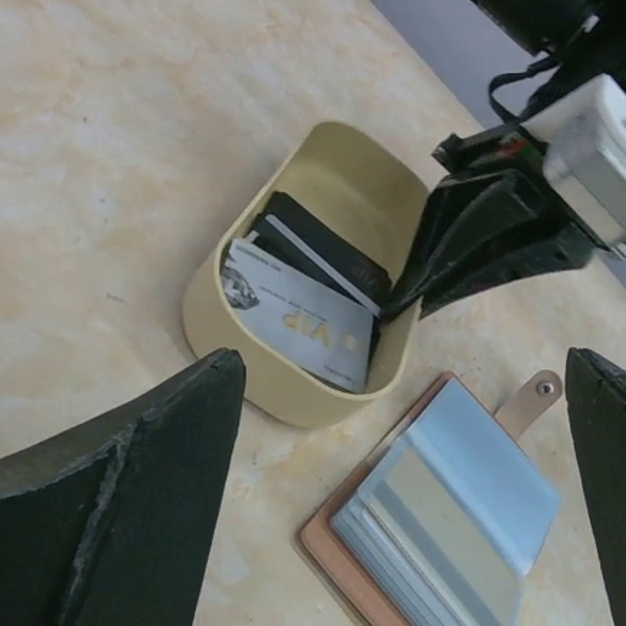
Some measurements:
Query: Do you know how far the fingertips are from the white VIP card? Roughly is fine.
Result: Roughly 6 in
